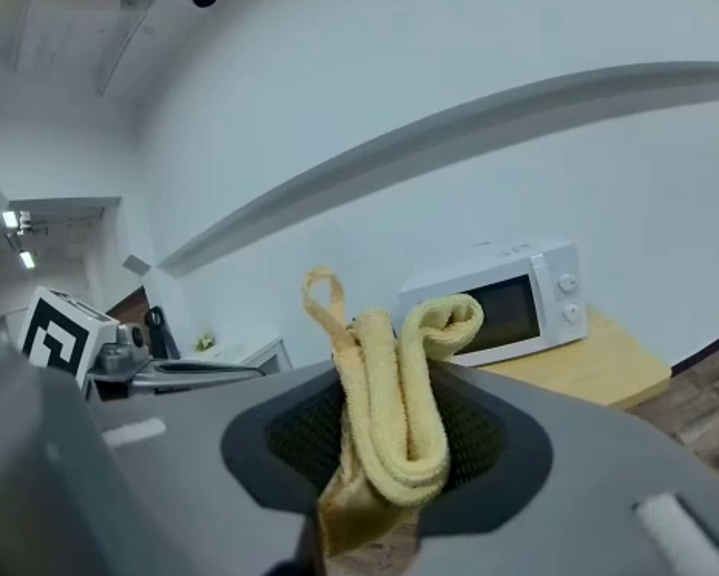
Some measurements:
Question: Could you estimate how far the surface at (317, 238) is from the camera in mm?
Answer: 1143mm

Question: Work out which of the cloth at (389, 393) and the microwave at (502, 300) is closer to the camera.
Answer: the cloth

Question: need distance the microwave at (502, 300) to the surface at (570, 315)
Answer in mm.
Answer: 170mm

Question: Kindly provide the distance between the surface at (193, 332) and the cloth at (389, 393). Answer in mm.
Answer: 2341mm

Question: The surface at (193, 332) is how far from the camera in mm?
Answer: 1874mm

